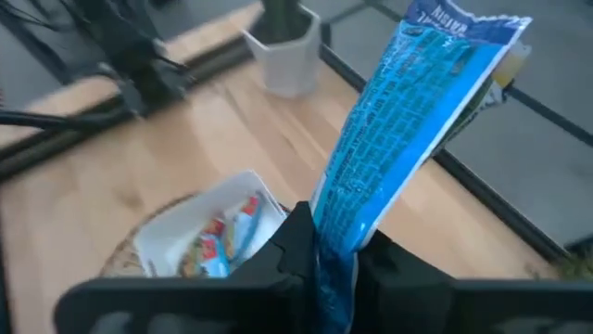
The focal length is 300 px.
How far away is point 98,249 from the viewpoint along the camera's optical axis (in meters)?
0.509

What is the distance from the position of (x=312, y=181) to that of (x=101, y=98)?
1.732 feet

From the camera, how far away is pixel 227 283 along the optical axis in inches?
1.34

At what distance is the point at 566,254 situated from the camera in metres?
0.430

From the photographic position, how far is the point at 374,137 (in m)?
0.074

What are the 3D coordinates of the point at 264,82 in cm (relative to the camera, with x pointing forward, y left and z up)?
(66.2, 6.8, 18.6)

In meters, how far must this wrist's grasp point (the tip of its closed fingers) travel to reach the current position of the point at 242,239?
0.368

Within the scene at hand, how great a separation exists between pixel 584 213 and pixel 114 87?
1.842m

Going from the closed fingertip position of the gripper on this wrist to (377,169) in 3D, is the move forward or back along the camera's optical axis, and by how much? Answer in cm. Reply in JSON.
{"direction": "back", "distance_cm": 3.8}

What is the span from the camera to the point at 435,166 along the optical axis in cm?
53.3

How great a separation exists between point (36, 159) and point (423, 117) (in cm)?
78.2

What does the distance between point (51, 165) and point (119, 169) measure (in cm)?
15.6

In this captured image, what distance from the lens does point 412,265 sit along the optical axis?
0.061 meters

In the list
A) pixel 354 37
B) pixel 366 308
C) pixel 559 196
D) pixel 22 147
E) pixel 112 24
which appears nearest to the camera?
pixel 366 308

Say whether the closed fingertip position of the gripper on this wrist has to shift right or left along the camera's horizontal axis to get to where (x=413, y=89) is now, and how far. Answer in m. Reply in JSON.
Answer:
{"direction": "right", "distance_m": 0.019}

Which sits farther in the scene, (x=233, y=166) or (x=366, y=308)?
(x=233, y=166)

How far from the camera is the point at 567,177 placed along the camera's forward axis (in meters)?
1.385

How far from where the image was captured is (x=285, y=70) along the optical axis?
57.4 cm

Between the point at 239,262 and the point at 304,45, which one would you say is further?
the point at 304,45

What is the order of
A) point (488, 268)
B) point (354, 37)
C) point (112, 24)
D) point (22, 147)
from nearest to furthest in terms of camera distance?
point (488, 268), point (112, 24), point (22, 147), point (354, 37)

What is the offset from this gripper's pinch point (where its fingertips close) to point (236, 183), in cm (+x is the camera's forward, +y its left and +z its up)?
(36.4, 10.3, -0.9)

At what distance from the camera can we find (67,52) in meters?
1.872

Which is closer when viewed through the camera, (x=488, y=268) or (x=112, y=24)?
(x=488, y=268)

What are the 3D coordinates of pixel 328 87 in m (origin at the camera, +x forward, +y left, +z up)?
(0.653, -0.073, 0.171)

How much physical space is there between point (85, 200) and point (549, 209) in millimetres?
1720

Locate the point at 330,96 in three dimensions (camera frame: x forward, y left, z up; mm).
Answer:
(640, -75, 150)

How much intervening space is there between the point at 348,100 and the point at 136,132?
459 millimetres
